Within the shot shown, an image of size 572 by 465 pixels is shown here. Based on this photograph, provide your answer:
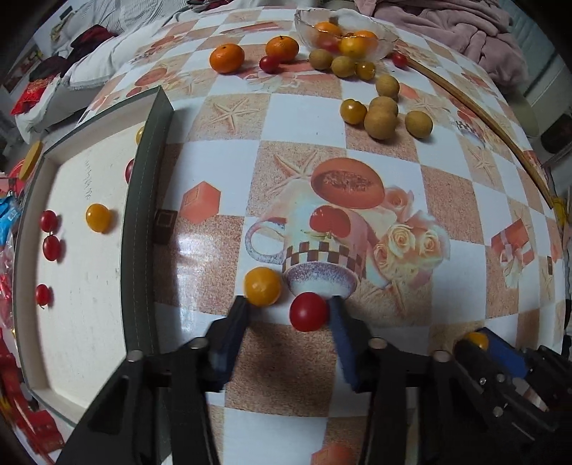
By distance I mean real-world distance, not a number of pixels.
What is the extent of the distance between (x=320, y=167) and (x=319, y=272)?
0.240 ft

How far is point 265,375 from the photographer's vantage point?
115 millimetres

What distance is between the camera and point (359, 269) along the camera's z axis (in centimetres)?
13.1

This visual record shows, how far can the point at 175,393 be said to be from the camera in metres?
0.049

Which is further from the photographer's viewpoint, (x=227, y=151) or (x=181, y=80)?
(x=181, y=80)

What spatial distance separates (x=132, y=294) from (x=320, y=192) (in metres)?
0.134

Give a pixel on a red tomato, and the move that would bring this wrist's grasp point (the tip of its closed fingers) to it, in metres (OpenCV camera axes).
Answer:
[309, 311], offset (0.011, -0.001, -0.022)

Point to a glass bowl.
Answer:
(307, 21)

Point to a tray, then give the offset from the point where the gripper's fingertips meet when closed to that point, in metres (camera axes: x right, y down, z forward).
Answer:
(142, 214), offset (-0.097, -0.055, -0.007)

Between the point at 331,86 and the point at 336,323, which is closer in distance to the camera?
the point at 336,323

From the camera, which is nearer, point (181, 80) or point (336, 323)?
point (336, 323)

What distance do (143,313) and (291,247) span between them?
0.102 meters

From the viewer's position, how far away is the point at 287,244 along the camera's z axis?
13.5cm

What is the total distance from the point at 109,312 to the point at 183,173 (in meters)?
0.121

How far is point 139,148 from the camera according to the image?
0.116 m

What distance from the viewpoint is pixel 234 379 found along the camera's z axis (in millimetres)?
114

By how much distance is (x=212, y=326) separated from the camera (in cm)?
8.9

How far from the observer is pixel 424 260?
131mm

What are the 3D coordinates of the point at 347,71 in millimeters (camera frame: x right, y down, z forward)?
(60, -175, 166)

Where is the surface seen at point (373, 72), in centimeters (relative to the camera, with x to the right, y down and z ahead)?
(9.0, -18.1, 16.6)
